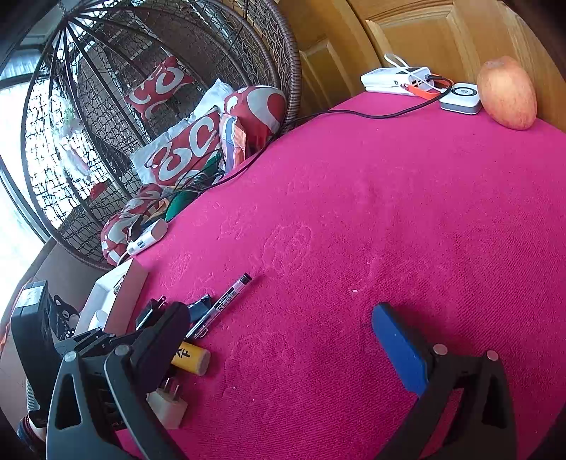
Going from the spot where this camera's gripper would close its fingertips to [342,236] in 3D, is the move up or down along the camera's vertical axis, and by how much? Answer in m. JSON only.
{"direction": "up", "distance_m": 0.038}

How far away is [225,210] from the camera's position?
321 mm

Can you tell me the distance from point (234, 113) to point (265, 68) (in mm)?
335

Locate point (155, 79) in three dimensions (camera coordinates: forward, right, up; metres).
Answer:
(0.641, -0.546, 0.699)

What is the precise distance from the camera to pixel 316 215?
20.2 cm

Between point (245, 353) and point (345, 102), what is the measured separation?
463 mm

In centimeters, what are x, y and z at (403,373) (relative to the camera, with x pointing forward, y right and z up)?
(6.8, 5.2, -5.6)

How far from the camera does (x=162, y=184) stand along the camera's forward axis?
76.5 centimetres

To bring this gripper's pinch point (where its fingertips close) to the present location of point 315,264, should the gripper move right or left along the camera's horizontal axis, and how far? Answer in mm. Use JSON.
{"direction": "right", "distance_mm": 26}

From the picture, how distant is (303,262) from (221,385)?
11.8cm

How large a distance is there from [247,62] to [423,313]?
0.88m

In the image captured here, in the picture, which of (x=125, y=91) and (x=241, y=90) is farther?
(x=125, y=91)

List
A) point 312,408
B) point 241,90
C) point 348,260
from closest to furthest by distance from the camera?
1. point 312,408
2. point 348,260
3. point 241,90

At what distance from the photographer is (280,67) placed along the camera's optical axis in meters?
0.47

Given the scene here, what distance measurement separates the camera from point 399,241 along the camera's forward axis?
13.6 cm

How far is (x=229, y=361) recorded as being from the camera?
14.5 centimetres

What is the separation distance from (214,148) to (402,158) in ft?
2.39

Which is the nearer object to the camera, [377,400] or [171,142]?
[377,400]

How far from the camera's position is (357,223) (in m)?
0.17

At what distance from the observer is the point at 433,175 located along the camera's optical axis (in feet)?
0.49

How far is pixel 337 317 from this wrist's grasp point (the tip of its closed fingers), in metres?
0.04

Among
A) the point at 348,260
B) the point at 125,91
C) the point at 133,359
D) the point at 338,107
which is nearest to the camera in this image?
the point at 133,359

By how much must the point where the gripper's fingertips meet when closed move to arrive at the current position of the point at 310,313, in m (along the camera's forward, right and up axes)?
(0.011, 0.019, -0.013)

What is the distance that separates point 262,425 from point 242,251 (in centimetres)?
16.8

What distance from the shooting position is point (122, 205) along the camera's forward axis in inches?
29.89

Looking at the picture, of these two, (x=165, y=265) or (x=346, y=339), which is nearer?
(x=346, y=339)

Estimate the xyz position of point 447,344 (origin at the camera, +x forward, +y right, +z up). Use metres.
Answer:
(0.078, 0.087, -0.054)
